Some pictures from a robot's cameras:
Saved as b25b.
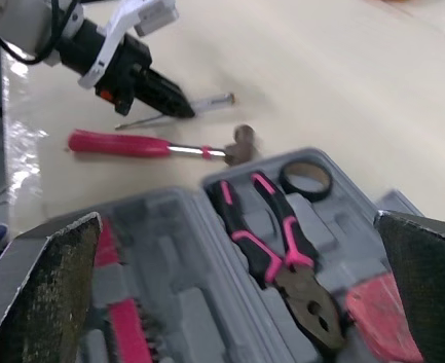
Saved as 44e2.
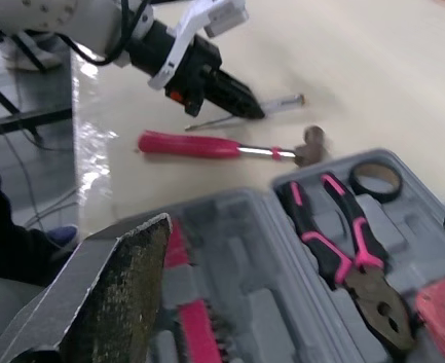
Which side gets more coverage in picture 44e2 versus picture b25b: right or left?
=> Left.
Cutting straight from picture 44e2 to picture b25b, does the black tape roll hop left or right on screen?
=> Left.
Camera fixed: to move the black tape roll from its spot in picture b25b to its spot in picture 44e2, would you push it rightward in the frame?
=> Yes.
